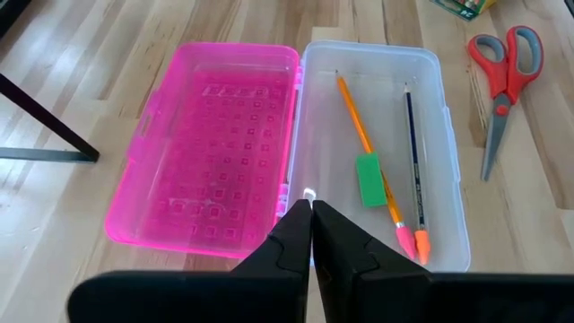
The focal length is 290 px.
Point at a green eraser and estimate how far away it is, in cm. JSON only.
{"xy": [371, 187], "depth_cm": 24.8}
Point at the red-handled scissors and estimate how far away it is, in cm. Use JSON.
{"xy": [508, 79], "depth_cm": 29.5}
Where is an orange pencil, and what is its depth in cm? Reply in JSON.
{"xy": [405, 238], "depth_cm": 23.2}
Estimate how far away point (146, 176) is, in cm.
26.4
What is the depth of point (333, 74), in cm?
32.4
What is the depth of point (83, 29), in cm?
38.3
